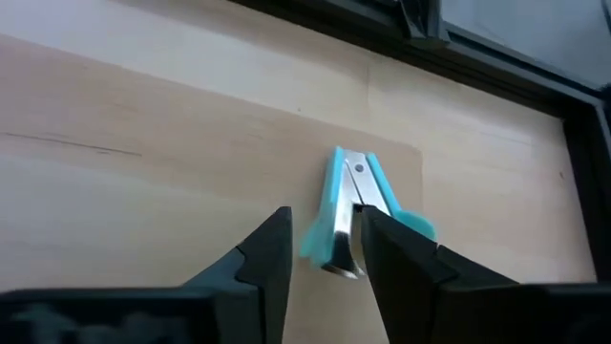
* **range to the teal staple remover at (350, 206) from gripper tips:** 1.6 cm
